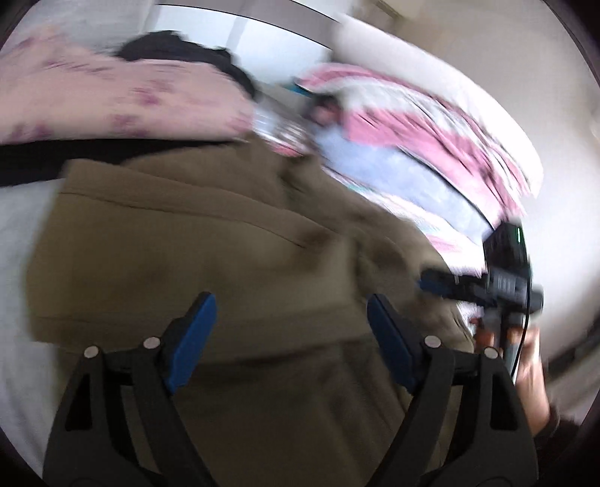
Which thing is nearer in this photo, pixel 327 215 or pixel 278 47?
pixel 327 215

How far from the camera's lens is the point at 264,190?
32.3cm

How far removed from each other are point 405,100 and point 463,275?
17.21 inches

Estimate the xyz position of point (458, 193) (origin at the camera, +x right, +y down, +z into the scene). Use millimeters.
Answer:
(492, -141, 552)

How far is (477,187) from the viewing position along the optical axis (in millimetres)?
510

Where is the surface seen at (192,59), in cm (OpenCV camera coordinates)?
(-29.1, -53.1, 47.1)

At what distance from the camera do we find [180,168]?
0.269 m

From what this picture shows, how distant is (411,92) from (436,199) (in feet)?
1.013

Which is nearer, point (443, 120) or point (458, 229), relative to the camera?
point (443, 120)

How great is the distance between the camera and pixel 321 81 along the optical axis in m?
0.454

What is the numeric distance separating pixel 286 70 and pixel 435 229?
5.616 feet

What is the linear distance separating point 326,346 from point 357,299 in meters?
0.076

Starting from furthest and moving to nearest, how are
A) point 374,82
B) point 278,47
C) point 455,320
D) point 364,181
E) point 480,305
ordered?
point 278,47
point 364,181
point 374,82
point 455,320
point 480,305

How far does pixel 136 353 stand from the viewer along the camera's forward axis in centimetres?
6.2

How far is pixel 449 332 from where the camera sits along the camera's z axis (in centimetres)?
26.4

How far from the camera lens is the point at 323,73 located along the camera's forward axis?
1.452 feet

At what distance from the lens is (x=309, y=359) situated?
193 mm

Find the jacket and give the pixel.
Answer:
(210, 270)
